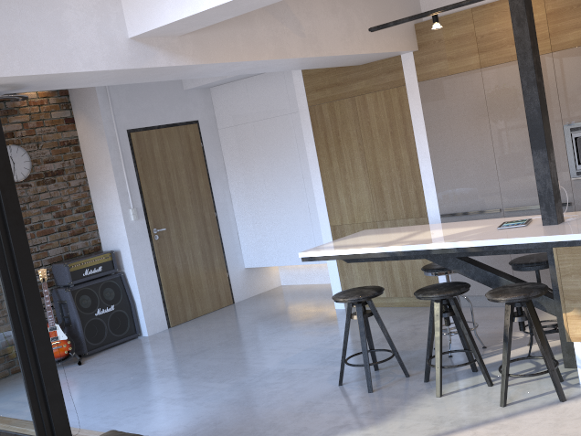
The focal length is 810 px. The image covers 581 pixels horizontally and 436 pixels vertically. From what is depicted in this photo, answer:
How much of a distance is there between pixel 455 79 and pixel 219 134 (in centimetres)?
346

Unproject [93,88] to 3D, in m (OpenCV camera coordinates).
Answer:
(-1.97, -1.30, 8.19)

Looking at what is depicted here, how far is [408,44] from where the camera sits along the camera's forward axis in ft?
22.1

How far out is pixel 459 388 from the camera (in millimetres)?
4989

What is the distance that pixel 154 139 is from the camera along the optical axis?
28.4 ft

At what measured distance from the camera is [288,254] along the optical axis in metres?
9.01

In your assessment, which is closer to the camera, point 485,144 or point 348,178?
point 485,144

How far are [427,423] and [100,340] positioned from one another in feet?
14.6

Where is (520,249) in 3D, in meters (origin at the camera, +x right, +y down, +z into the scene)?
(1.33, 0.18, 4.66)

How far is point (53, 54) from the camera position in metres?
4.23

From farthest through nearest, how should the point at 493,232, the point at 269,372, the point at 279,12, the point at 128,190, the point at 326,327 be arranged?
the point at 128,190, the point at 326,327, the point at 269,372, the point at 279,12, the point at 493,232

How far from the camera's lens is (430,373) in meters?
5.40

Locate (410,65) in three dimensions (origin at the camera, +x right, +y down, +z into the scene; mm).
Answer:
(1026, -1302, 6921)

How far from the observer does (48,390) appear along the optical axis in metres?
4.60

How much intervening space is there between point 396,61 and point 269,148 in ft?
7.50

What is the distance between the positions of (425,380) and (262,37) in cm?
250

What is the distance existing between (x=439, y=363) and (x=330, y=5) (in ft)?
9.02

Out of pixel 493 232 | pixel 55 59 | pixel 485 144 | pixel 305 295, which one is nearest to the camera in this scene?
pixel 55 59

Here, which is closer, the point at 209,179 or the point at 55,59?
the point at 55,59

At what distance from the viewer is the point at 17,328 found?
455 centimetres

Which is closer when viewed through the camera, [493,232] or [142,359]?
[493,232]

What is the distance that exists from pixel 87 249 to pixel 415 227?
3950mm

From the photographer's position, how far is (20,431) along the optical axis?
180 inches
